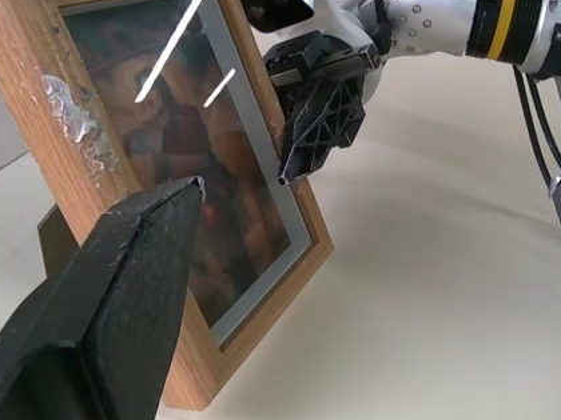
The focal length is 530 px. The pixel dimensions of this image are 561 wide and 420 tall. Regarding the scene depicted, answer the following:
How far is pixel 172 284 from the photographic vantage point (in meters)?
0.090

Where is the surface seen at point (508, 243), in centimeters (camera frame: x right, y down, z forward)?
(14.6, 2.2, 32.7)

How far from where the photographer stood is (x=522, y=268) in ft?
1.013

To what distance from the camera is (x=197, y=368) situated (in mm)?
196

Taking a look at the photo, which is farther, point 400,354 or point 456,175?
point 456,175

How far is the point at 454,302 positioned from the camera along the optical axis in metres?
0.282

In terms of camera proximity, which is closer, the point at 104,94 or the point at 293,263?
the point at 104,94

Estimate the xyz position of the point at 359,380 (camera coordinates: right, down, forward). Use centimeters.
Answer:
(3.6, 7.7, 24.1)

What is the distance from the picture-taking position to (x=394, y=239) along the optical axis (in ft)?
1.044

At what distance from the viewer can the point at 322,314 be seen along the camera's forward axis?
0.270m

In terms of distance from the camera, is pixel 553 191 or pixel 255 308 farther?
pixel 255 308

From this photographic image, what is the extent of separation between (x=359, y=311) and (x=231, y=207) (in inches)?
3.66

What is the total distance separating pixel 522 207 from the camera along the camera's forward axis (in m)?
0.358

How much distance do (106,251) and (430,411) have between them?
0.653ft

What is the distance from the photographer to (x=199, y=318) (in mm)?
200

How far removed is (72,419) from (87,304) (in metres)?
0.014

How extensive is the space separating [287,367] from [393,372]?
49 millimetres

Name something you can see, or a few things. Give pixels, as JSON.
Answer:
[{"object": "stand", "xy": [54, 240]}]
